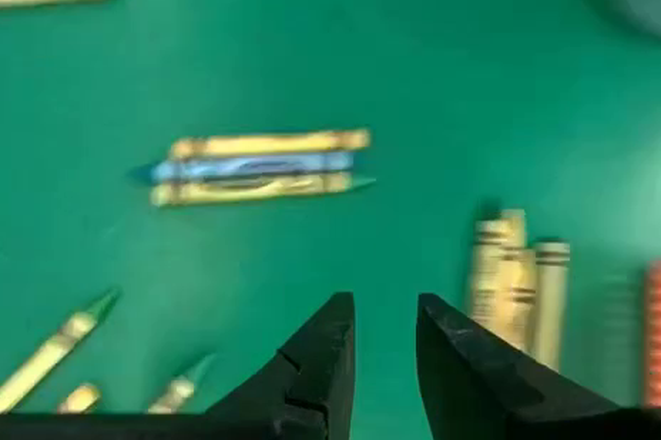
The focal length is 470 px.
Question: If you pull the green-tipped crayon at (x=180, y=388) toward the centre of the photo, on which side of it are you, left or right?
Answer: right

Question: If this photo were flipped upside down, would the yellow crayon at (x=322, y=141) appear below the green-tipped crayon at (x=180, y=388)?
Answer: yes

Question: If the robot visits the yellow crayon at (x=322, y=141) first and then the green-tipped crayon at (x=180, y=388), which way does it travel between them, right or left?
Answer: left

